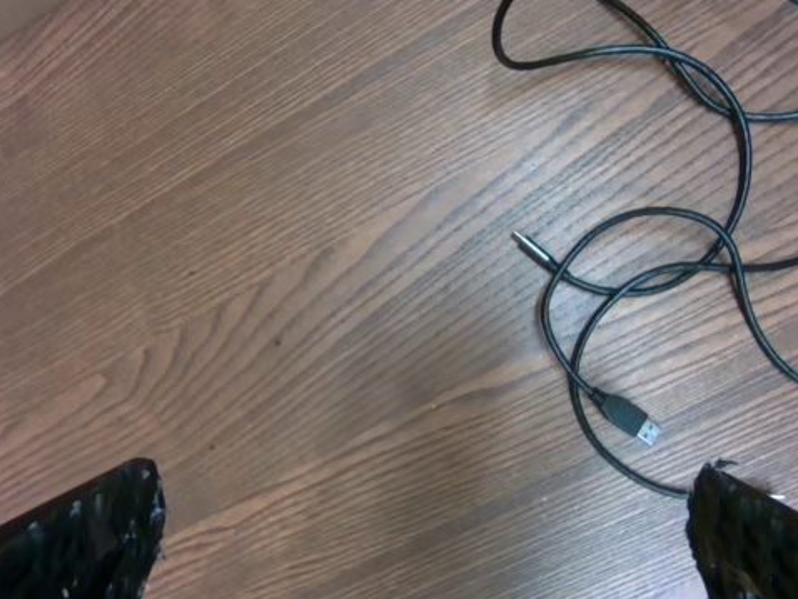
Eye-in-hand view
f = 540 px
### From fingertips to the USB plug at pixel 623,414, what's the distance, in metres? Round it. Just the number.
0.25

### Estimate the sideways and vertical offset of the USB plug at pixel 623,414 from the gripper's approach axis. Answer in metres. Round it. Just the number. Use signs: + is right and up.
(0.11, -0.13)

